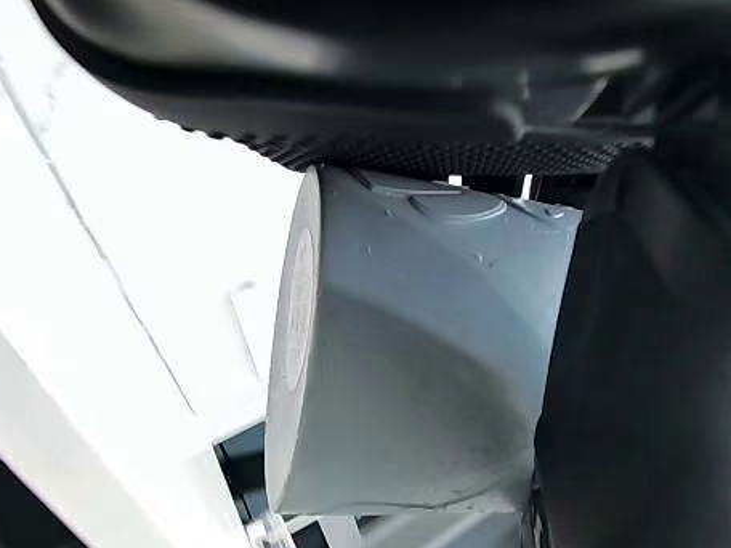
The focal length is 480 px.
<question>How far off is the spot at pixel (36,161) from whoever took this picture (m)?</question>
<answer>Roughly 0.73 m.</answer>
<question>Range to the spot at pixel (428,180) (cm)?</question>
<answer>I'd estimate 8 cm.</answer>
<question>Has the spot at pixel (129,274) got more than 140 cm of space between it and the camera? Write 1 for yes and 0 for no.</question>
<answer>0</answer>
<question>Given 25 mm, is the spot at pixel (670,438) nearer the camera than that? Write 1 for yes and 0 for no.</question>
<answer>0</answer>
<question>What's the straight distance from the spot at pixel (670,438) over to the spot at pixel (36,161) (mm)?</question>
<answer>Around 845 mm.</answer>
